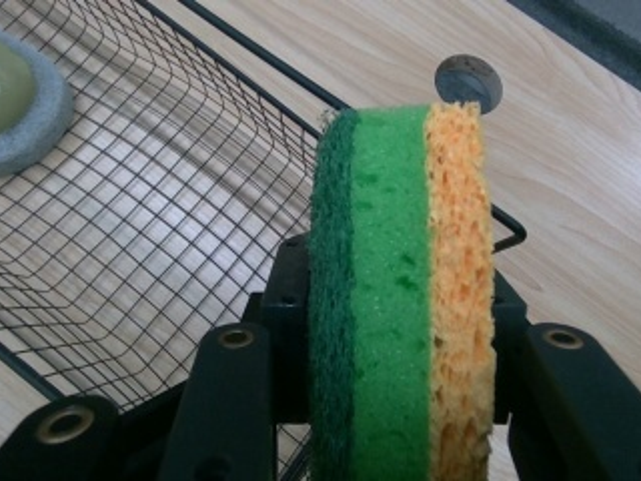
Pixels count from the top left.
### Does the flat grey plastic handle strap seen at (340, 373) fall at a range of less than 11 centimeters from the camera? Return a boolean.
not in the image

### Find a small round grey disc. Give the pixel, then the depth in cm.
(467, 81), 30.7 centimeters

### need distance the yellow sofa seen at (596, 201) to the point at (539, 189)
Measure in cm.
can't see any yellow sofa

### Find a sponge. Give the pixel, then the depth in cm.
(401, 291), 6.6 centimeters

